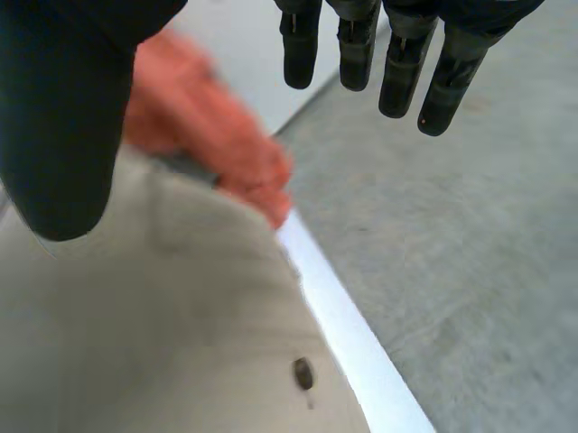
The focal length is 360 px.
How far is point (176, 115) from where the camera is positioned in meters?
0.411

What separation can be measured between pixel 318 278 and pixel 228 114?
30.7 centimetres

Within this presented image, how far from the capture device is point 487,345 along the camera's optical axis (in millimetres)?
536

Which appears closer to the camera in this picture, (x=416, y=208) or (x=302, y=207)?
(x=416, y=208)

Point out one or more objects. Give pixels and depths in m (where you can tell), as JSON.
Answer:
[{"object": "orange cloth", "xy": [209, 126], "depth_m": 0.466}, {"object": "tan garment", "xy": [163, 335]}]

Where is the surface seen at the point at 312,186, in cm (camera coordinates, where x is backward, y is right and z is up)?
(-81.3, 5.9, 6.2)

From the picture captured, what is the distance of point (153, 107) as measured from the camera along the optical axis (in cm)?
39.8

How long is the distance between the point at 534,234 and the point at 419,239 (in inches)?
6.80

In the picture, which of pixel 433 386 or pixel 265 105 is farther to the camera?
pixel 265 105

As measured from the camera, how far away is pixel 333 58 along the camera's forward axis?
2.700ft

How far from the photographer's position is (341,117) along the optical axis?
2.698 feet

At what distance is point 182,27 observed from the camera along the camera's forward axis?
2.088 ft

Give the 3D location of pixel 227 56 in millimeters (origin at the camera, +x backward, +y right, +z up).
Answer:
(-708, -117, 315)

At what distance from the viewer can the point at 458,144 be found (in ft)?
2.137

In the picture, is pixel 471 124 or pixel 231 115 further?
pixel 471 124

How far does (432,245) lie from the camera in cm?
62.5

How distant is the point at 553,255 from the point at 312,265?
36.8cm

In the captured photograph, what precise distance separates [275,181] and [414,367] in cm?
38.2
